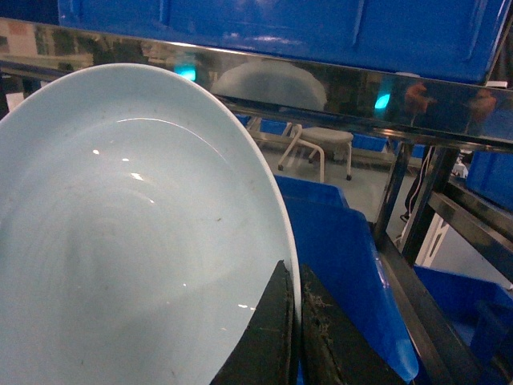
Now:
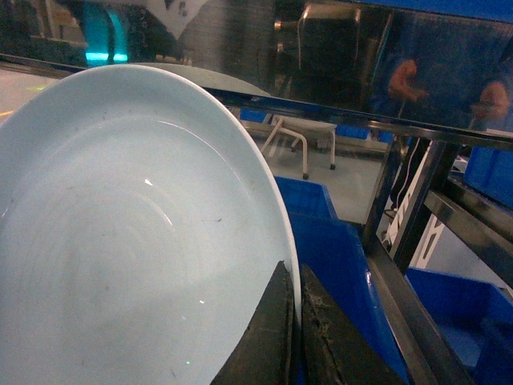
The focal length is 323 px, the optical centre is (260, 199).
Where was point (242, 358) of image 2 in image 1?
on the gripper
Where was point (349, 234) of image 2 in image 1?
[359, 219]
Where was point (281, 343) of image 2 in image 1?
on the gripper
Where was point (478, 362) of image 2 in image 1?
[474, 340]
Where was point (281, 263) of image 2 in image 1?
on the gripper
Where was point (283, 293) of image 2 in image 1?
on the gripper
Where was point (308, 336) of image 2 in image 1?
on the gripper
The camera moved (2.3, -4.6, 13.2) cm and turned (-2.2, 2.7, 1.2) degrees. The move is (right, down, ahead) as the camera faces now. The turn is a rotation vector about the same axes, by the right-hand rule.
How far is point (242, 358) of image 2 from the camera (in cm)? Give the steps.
Same point in image 1: it moves with the camera, so can't triangulate
Estimated depth ≈ 6.5 cm
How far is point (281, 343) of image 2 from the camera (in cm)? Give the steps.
Same point in image 1: it moves with the camera, so can't triangulate
Estimated depth ≈ 6.9 cm
